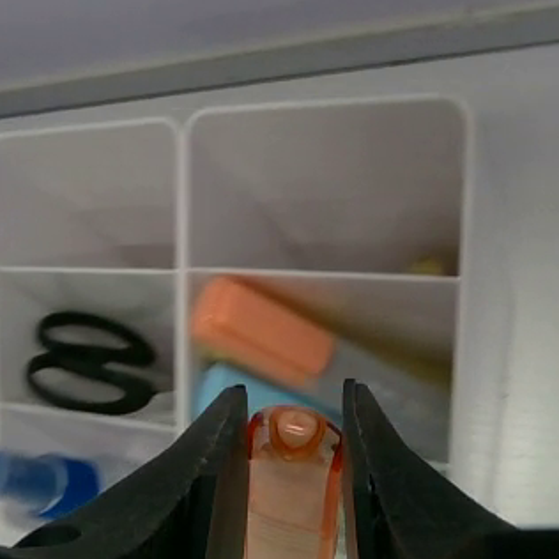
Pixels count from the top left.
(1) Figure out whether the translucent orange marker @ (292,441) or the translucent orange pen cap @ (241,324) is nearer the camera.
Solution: The translucent orange marker, by the look of it.
